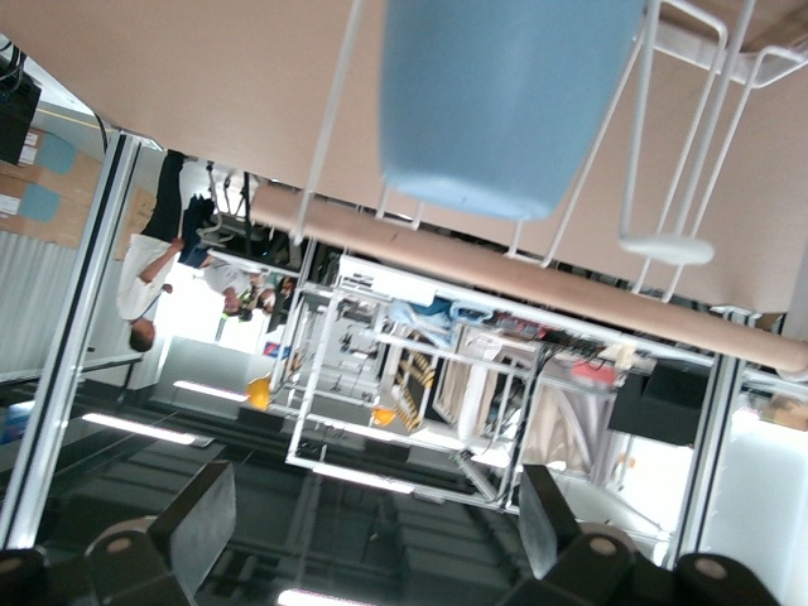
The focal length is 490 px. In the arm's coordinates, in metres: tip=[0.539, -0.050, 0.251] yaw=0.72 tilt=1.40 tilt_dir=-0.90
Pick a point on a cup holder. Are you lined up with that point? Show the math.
Cup holder: at (688, 246)
Where the gripper would land if lowered vertically: above the picture
Offset right in the picture ≈ 0.068 m
Offset up in the picture ≈ 0.031 m (measured parallel to the ground, though from here the point appears below the landing spot)
Picture right, in the arm's axes = (cos(yaw), sin(yaw)) = (cos(0.72), sin(0.72)) = (0.752, 0.659)
Picture up, in the arm's axes = (-sin(yaw), cos(yaw)) = (-0.659, 0.752)
Move = offset right × picture right + offset up × picture up = 0.068 × (0.752, 0.659) + 0.031 × (-0.659, 0.752) = (0.031, 0.068) m
Target = tip + move = (0.539, -0.050) + (0.031, 0.068) = (0.570, 0.018) m
Length of the move = √(0.031² + 0.068²) = 0.075 m
Lined up (within 0.02 m)? 0.075 ≥ 0.02, so no
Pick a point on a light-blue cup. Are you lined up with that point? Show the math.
Light-blue cup: at (505, 101)
Where the gripper would land if lowered vertically: above the picture
Offset right in the picture ≈ 0.005 m
Offset up in the picture ≈ 0.042 m (measured parallel to the ground, though from here the point appears below the landing spot)
Picture right, in the arm's axes = (cos(yaw), sin(yaw)) = (cos(0.72), sin(0.72)) = (0.752, 0.659)
Picture up, in the arm's axes = (-sin(yaw), cos(yaw)) = (-0.659, 0.752)
Move = offset right × picture right + offset up × picture up = 0.005 × (0.752, 0.659) + 0.042 × (-0.659, 0.752) = (-0.024, 0.035) m
Target = tip + move = (0.539, -0.050) + (-0.024, 0.035) = (0.515, -0.015) m
Length of the move = √((-0.024)² + 0.035²) = 0.042 m
Lined up (within 0.02 m)? 0.042 ≥ 0.02, so no
